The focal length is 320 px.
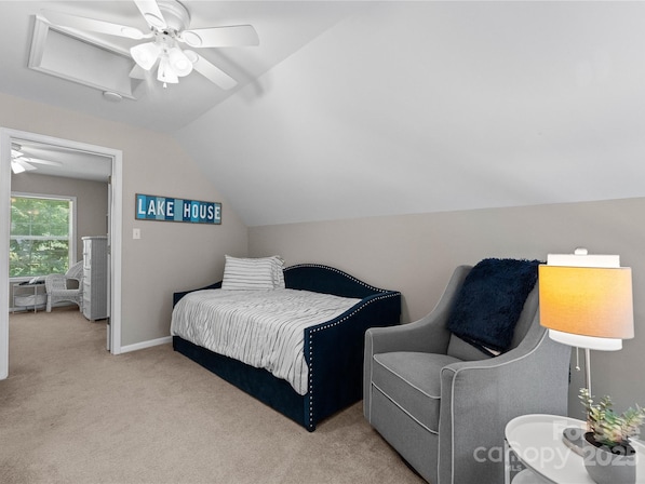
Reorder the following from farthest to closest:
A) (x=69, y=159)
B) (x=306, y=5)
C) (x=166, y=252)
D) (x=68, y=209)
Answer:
1. (x=68, y=209)
2. (x=69, y=159)
3. (x=166, y=252)
4. (x=306, y=5)

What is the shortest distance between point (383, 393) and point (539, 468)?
2.63ft

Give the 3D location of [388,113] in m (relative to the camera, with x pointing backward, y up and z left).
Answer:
(-2.12, 0.84, -0.43)

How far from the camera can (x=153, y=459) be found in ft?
5.43

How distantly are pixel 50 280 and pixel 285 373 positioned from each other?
5349 mm

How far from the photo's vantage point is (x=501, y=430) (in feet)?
4.41

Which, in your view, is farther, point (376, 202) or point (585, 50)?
point (376, 202)

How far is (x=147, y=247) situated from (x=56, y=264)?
384 centimetres

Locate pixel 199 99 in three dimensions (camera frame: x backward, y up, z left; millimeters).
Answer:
(-2805, 1235, 1071)

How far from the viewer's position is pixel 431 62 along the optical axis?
68.6 inches

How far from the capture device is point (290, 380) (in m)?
1.95

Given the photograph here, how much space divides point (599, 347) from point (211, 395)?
7.50 feet

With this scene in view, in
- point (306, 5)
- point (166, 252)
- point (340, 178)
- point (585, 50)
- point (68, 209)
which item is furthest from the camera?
point (68, 209)

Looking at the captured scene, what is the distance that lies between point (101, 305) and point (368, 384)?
4426mm

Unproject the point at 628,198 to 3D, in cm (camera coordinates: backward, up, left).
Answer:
(-174, 23, -162)

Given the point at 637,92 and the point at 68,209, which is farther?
the point at 68,209

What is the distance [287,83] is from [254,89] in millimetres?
358

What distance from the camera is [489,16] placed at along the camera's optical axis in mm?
1455

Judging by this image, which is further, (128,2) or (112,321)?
(112,321)

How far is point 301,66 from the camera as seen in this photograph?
215cm

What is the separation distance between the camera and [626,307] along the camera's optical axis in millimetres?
1139

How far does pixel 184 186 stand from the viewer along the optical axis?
3.79 meters

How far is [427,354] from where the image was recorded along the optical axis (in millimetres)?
1869
